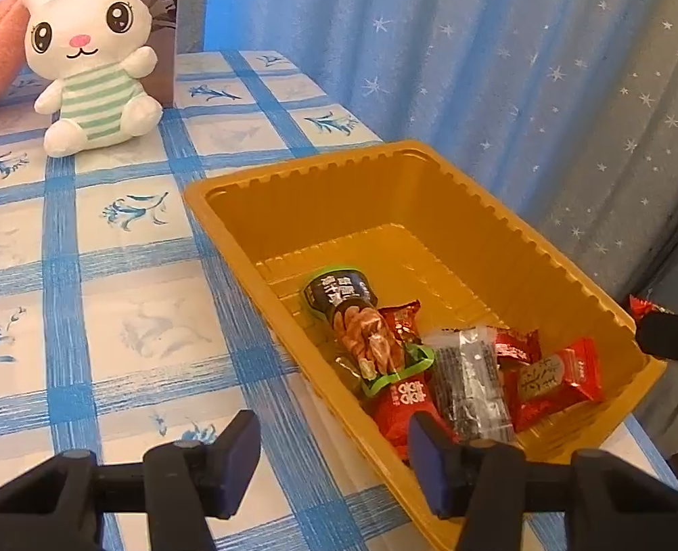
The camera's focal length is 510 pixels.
Which sits closer to the camera, the surface at <560, 262> or the surface at <508, 43>, in this frame?
Answer:
surface at <560, 262>
Which sits closer to the camera, the surface at <629, 399> or the surface at <426, 220>, in this frame?
Answer:
surface at <629, 399>
Which sits closer to the camera, the surface at <226, 361> or the surface at <465, 296>, in this frame?
Answer:
surface at <226, 361>
Distance from camera to the surface at <352, 206>: does it exceed 0.3 m? Return a boolean.
Answer:
True
How far from the surface at <629, 399> is the surface at <508, 43>? (in m) A rough figure will do.
Answer:
0.73
